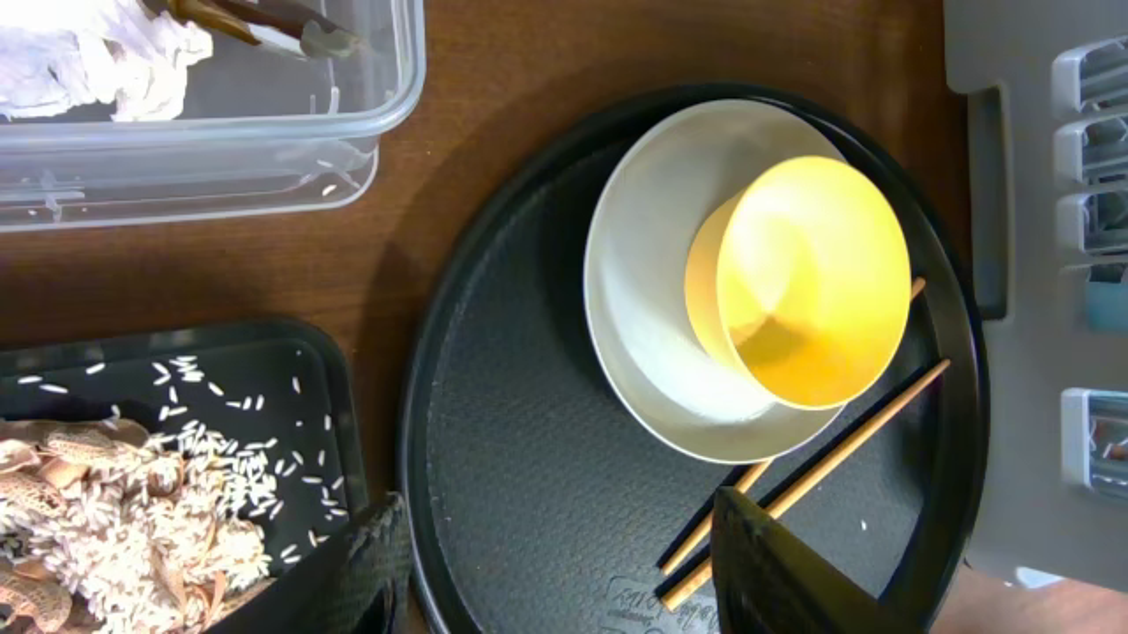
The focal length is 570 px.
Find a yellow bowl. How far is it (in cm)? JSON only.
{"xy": [797, 270], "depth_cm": 32.3}
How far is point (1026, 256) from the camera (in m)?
0.346
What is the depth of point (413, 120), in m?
0.260
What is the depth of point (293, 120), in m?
0.149
